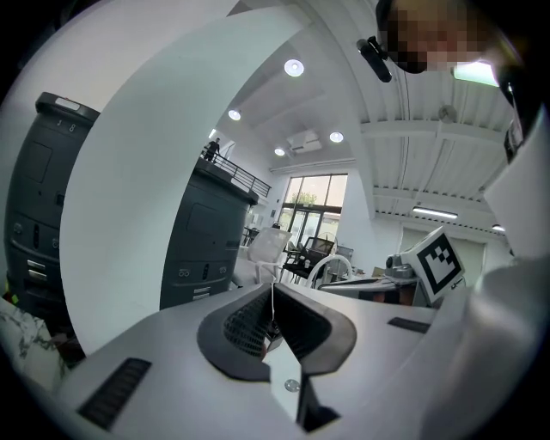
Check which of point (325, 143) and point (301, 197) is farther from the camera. point (301, 197)
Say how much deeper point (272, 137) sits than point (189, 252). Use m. 4.69 meters
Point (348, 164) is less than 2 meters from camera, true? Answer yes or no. no
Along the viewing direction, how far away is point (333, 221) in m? 4.77 meters
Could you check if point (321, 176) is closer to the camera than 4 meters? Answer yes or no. no
